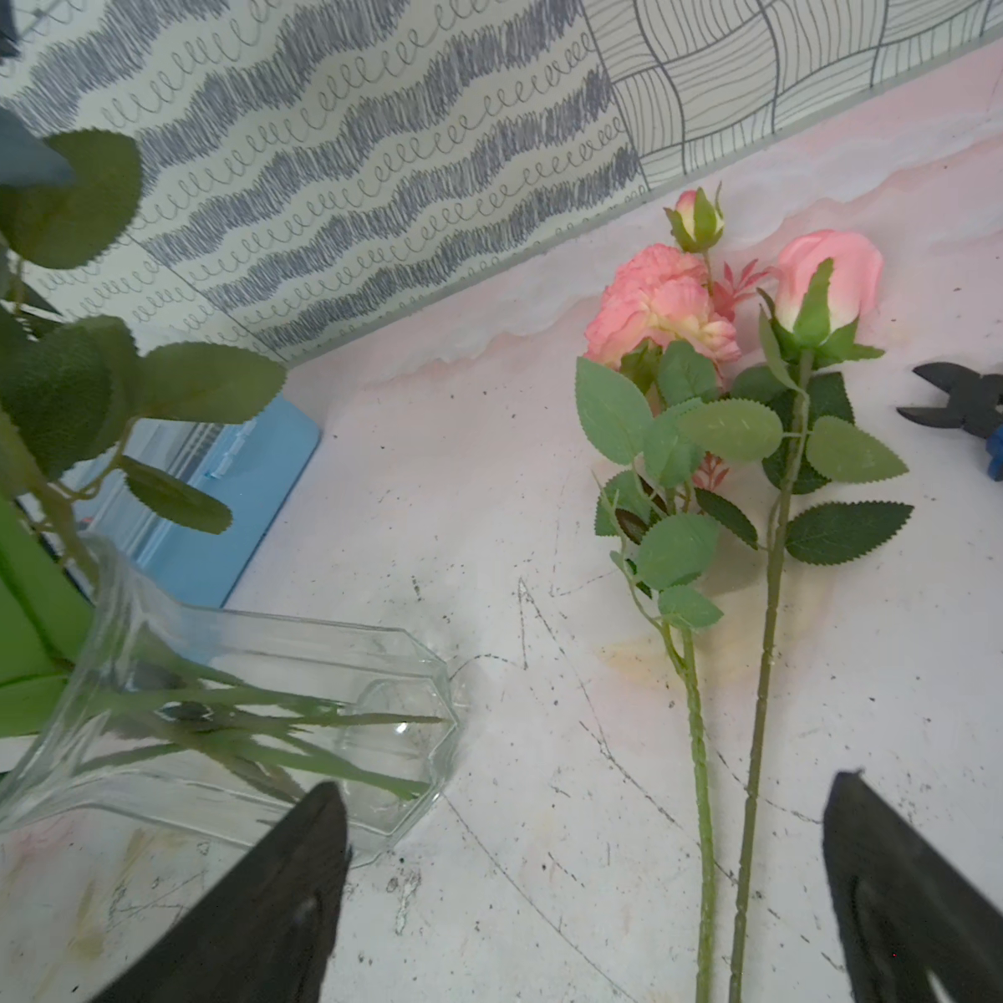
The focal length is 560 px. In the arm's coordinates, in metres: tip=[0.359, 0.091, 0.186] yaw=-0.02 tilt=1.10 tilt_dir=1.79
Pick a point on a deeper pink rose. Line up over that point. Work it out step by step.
Deeper pink rose: at (832, 245)
Going straight down, the gripper lands at: (761, 858)
Gap right in the image ≈ 0.085 m
Gap up in the image ≈ 0.235 m
Image right, in the arm's axes = (cos(yaw), sin(yaw)) = (cos(-0.02), sin(-0.02)) = (1.000, -0.020)
Image up, in the arm's axes = (-sin(yaw), cos(yaw)) = (0.020, 1.000)
Move = gap right × image right + gap up × image up = 0.085 × (1.000, -0.020) + 0.235 × (0.020, 1.000) = (0.090, 0.233) m
Goal = tip + move = (0.359, 0.091) + (0.090, 0.233) = (0.449, 0.324) m
Distance to move = √(0.090² + 0.233²) = 0.250 m
Lined up to begin with (within 0.02 m)? 0.250 ≥ 0.02, so no
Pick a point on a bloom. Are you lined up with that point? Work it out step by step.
Bloom: at (654, 301)
Going straight down, the gripper lands at: (761, 858)
Gap right in the image ≈ 0.001 m
Gap up in the image ≈ 0.213 m
Image right, in the arm's axes = (cos(yaw), sin(yaw)) = (cos(-0.02), sin(-0.02)) = (1.000, -0.020)
Image up, in the arm's axes = (-sin(yaw), cos(yaw)) = (0.020, 1.000)
Move = gap right × image right + gap up × image up = 0.001 × (1.000, -0.020) + 0.213 × (0.020, 1.000) = (0.005, 0.213) m
Goal = tip + move = (0.359, 0.091) + (0.005, 0.213) = (0.364, 0.304) m
Distance to move = √(0.005² + 0.213²) = 0.213 m
Lined up (within 0.02 m)? 0.213 ≥ 0.02, so no
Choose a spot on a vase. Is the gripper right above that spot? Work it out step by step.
Vase: at (213, 708)
Going straight down, the gripper lands at: (761, 858)
Gap right in the image ≈ -0.180 m
Gap up in the image ≈ 0.044 m
Image right, in the arm's axes = (cos(yaw), sin(yaw)) = (cos(-0.02), sin(-0.02)) = (1.000, -0.020)
Image up, in the arm's axes = (-sin(yaw), cos(yaw)) = (0.020, 1.000)
Move = gap right × image right + gap up × image up = -0.180 × (1.000, -0.020) + 0.044 × (0.020, 1.000) = (-0.179, 0.048) m
Goal = tip + move = (0.359, 0.091) + (-0.179, 0.048) = (0.180, 0.139) m
Distance to move = √((-0.179)² + 0.048²) = 0.185 m
Lined up (within 0.02 m)? 0.185 ≥ 0.02, so no
